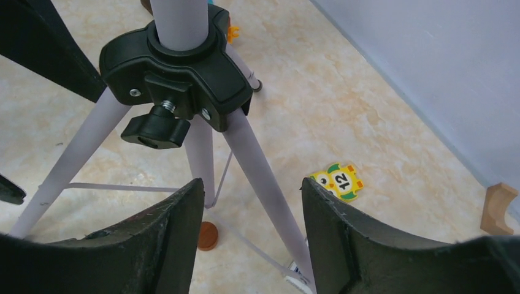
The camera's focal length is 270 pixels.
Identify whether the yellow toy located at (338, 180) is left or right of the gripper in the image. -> right
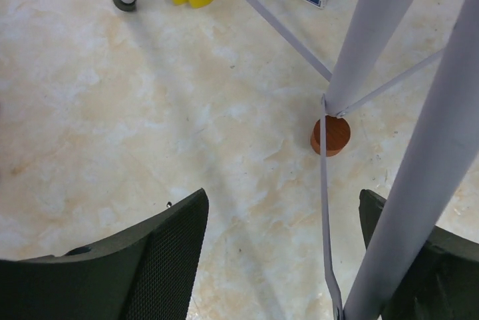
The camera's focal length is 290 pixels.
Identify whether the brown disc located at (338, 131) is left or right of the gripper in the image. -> right
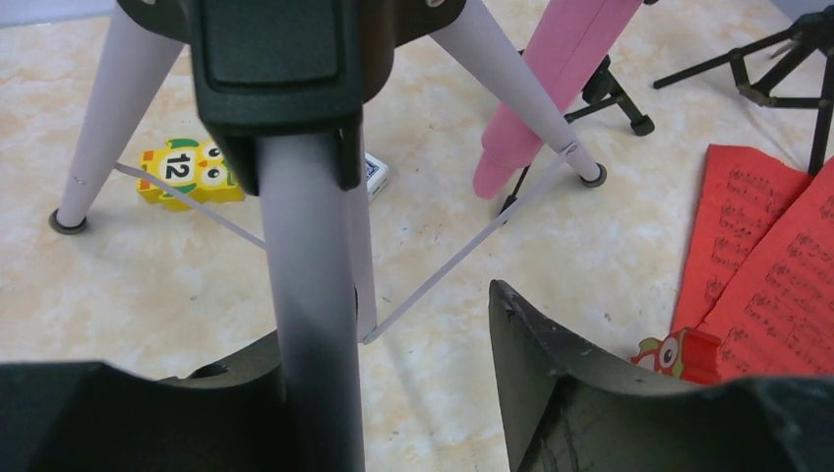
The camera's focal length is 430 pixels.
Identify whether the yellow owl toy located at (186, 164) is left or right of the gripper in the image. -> left
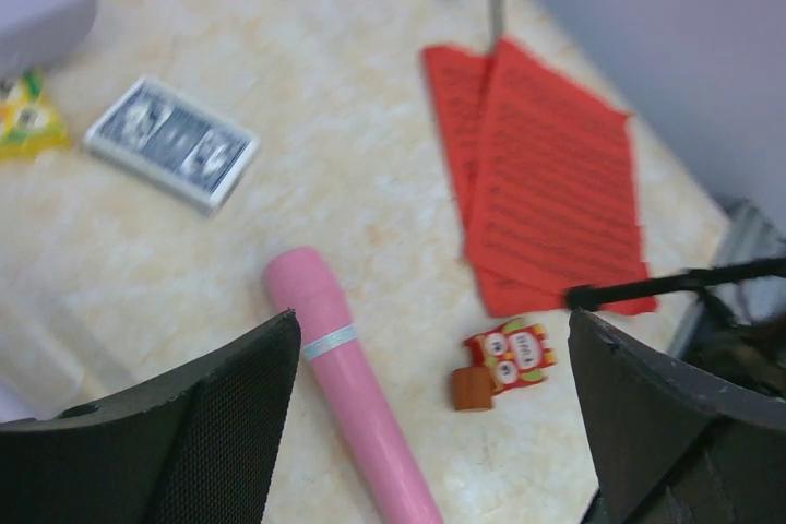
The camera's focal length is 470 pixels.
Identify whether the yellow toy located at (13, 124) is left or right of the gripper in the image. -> left
